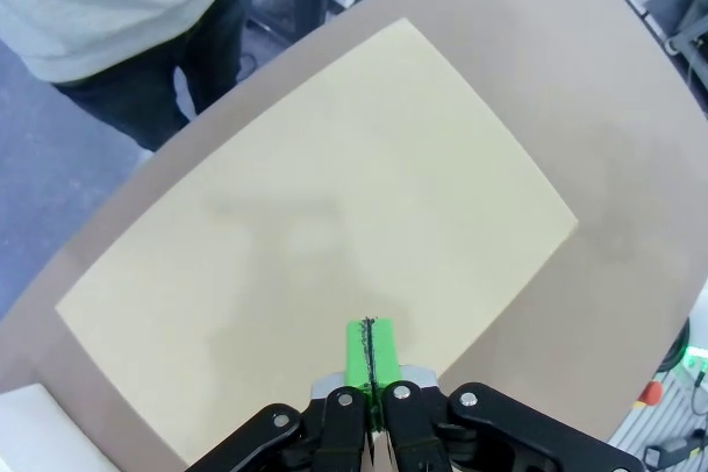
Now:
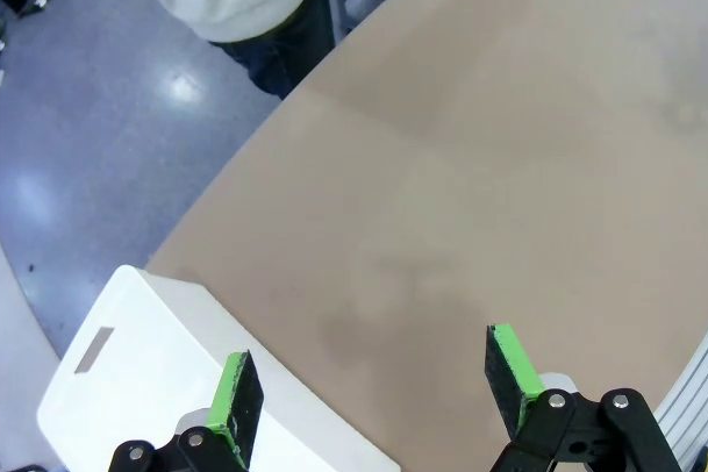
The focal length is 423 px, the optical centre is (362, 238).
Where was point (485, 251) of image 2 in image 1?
hidden
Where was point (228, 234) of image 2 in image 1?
[64, 328]
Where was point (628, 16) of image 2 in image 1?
[579, 116]
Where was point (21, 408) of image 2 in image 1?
out of view
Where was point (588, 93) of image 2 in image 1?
hidden
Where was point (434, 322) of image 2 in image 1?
hidden
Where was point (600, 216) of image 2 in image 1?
[495, 358]
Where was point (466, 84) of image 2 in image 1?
hidden
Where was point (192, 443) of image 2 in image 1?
on the gripper
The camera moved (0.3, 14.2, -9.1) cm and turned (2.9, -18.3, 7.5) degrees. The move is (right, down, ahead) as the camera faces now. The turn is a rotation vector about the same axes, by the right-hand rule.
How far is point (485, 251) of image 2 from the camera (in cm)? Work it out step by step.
In image 1: hidden, so can't triangulate
Depth by eye ≈ 44.8 cm
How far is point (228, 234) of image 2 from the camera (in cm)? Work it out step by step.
In image 1: (64, 328)
Lens distortion: too large to triangulate
Depth by eye ≈ 49.3 cm
